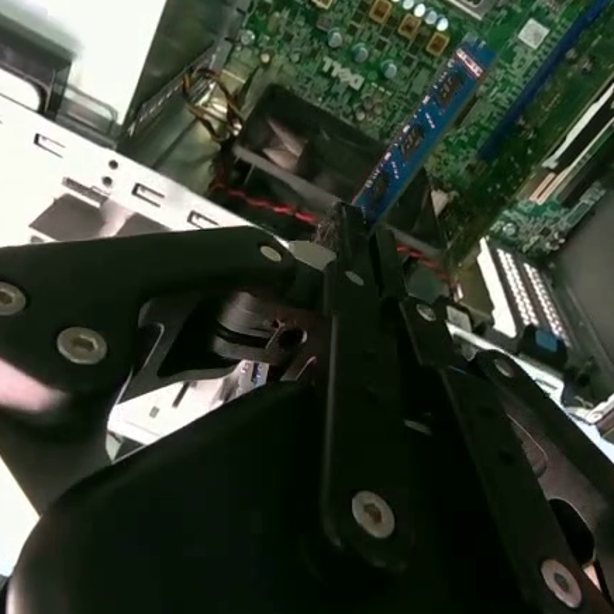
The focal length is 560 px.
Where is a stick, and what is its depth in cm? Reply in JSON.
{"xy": [431, 117], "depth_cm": 15.4}
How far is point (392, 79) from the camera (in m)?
0.322
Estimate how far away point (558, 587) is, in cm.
6.7
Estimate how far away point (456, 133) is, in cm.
33.6
